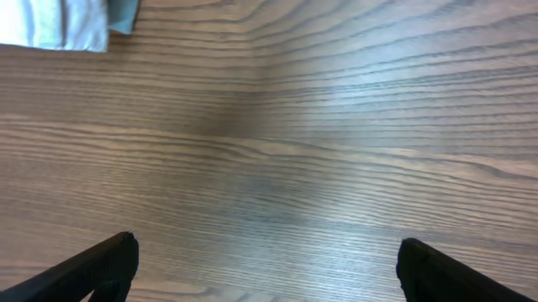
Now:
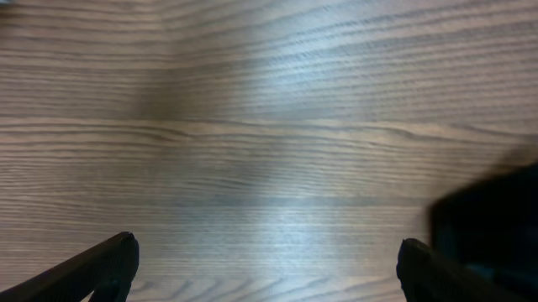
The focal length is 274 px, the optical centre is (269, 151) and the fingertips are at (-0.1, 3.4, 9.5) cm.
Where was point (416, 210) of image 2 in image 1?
[499, 254]
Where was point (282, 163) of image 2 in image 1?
[352, 188]
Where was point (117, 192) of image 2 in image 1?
[194, 200]
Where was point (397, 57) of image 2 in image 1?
[487, 89]
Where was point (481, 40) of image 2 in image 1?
out of view
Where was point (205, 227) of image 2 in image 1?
[269, 243]
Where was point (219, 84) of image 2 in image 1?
[299, 108]
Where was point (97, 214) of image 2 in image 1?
[174, 218]
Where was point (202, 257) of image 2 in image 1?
[262, 272]
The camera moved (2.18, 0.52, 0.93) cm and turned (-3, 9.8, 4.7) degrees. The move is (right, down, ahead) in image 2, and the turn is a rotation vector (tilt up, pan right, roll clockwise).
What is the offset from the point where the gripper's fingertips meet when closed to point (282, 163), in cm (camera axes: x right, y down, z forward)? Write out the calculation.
In image 1: (352, 188)
Lens distortion: small
With the camera's turn undone = (352, 188) rotated by (3, -9.8, -4.7) degrees = (305, 168)
Parallax in x = 305 - 282 = 23 px
Pixels from centre = 305 - 269 = 36 px
Depth = (focal length × move right - pixels from centre × move ahead) / parallax = (274 × 2.18 - 36 × 0.93) / 23 = (597.32 - 33.48) / 23 = 563.84 / 23 = 24.5 cm
Right of the camera = (x - centre x) × depth / focal length = (282 - 269) × 24.5 / 274 = 1.2 cm
Down from the camera = (y - centre y) × depth / focal length = (163 - 151) × 24.5 / 274 = 1.1 cm
Offset = (right, down, depth) - fingertips = (1.2, 1.1, 24.5) - (-0.1, 3.4, 9.5) = (1.3, -2.3, 15.0) cm
Between the fingers? no
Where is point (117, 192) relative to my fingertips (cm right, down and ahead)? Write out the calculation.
In image 1: (194, 200)
Lens distortion: small
With the camera's turn undone = (194, 200) rotated by (3, -9.8, -4.7) degrees = (146, 196)
Parallax in x = 146 - 117 = 29 px
Pixels from centre = 146 - 269 = -123 px
Depth = (focal length × move right - pixels from centre × move ahead) / parallax = (274 × 2.18 - (-123) × 0.93) / 29 = (597.32 - (-114.39)) / 29 = 711.71 / 29 = 24.5 cm
Right of the camera ≈ -13.8 cm
Down from the camera ≈ 3.7 cm
Offset = (right, down, depth) - fingertips = (-13.8, 3.7, 24.5) - (-0.1, 3.4, 9.5) = (-13.7, 0.3, 15.0) cm
Between the fingers? no
